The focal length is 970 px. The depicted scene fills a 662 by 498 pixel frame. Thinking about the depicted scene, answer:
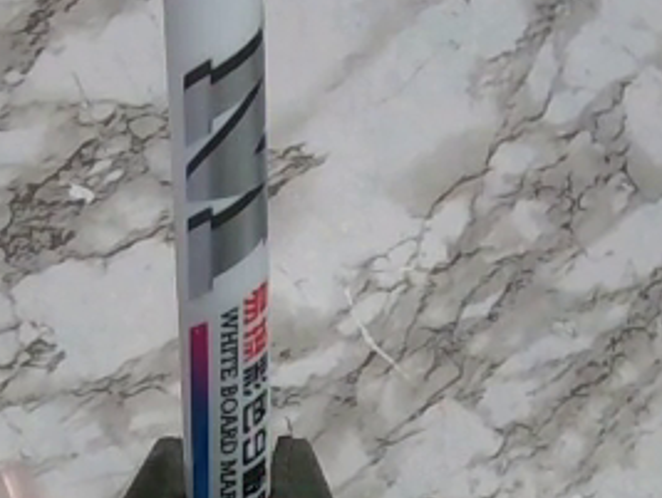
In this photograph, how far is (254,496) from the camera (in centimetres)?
11.1

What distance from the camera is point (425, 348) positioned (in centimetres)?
36.3

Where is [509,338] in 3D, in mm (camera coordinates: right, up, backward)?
(68, -35, -377)

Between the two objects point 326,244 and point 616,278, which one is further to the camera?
point 616,278

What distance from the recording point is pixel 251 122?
9.8 centimetres

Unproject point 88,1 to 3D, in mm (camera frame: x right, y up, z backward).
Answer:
(-88, 89, -357)

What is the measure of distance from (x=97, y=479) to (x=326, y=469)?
7.9cm

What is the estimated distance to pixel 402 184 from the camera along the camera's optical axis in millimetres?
380

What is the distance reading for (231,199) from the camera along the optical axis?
0.325 ft

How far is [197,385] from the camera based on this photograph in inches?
4.14

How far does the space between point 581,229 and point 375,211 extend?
0.299 ft

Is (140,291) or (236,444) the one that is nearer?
(236,444)

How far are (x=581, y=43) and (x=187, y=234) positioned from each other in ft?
1.194

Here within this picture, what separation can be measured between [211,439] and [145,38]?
0.278 metres

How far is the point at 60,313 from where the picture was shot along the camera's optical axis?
1.049ft

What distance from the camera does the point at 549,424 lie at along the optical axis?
0.372m

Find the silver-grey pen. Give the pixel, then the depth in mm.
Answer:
[214, 102], 96 mm

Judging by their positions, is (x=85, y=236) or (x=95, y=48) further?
(x=95, y=48)
